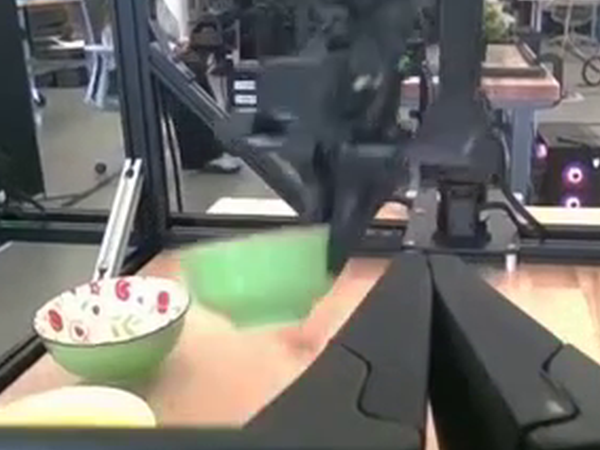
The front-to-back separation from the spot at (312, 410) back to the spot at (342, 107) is 0.332 metres.
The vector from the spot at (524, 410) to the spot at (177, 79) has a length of 0.821 metres.
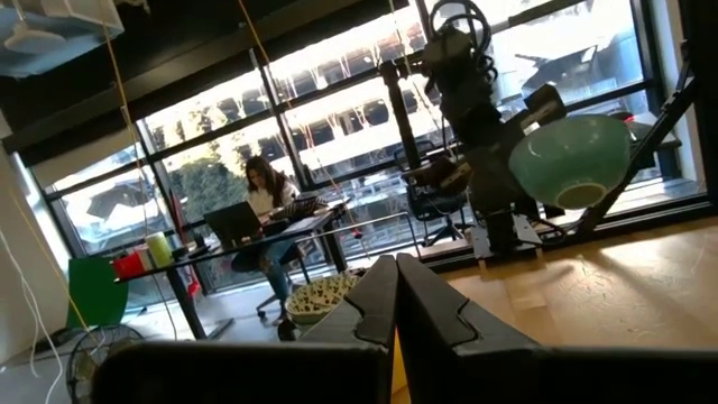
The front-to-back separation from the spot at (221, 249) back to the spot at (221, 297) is 1.442 metres.
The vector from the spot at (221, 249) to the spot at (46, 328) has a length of 2.845 metres.
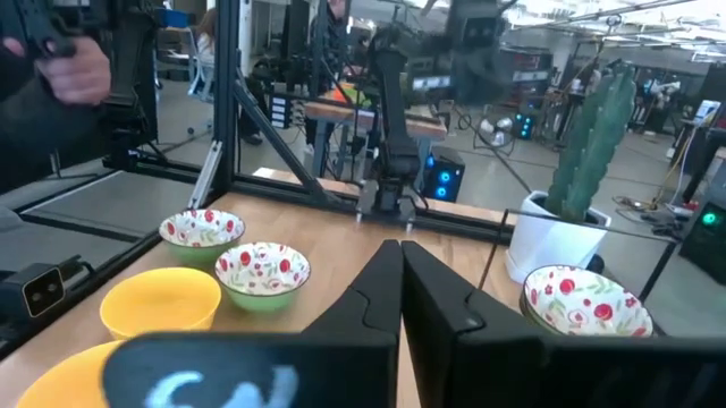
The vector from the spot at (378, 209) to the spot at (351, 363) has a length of 0.795 metres.
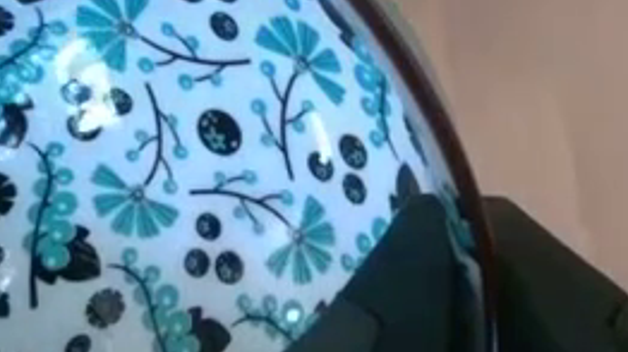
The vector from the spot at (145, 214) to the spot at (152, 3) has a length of 0.043 metres.
